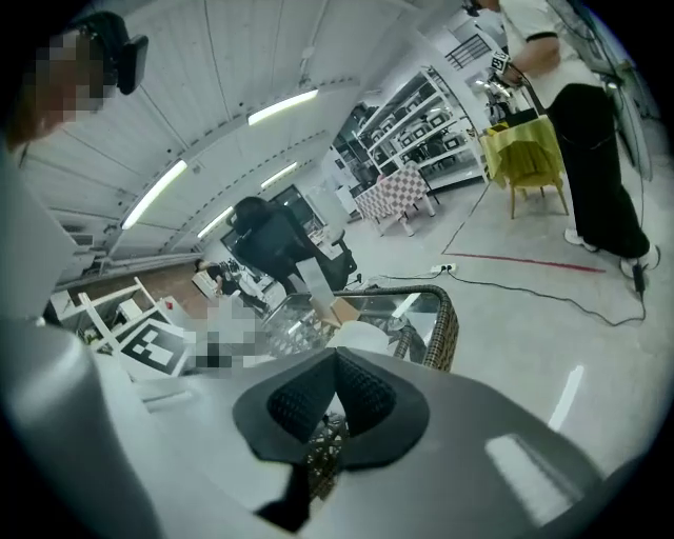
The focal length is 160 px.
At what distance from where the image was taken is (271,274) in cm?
99.4

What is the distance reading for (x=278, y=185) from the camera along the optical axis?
4.531 meters

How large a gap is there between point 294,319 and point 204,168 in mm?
3363

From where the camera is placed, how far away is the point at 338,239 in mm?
1067

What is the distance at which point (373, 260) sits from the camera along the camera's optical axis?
2046mm

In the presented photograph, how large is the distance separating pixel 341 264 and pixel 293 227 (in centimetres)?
42.6

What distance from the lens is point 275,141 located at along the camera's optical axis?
2880 millimetres

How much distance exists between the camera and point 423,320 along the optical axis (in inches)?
8.45

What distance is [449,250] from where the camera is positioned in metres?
1.236

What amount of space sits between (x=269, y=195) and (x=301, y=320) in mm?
5165

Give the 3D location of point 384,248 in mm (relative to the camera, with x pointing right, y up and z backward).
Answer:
(646, 266, -2115)

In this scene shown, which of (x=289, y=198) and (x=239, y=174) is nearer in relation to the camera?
(x=239, y=174)

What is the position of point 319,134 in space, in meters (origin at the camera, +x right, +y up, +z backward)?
(-0.526, 3.861, -3.733)

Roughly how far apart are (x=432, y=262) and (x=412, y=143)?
2.314 metres

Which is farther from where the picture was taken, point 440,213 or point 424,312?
point 440,213

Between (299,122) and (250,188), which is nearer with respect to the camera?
(299,122)

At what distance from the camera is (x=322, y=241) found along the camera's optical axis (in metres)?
5.310

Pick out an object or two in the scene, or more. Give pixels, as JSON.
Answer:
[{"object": "lid", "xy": [363, 338]}]
